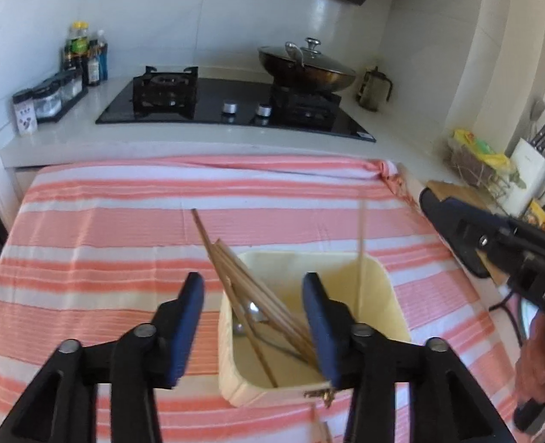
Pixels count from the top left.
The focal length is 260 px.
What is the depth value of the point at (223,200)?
460 millimetres
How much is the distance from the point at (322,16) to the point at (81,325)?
1186 millimetres
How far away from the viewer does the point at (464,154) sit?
670 millimetres
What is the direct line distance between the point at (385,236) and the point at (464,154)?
498 millimetres
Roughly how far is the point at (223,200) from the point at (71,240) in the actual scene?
271 millimetres
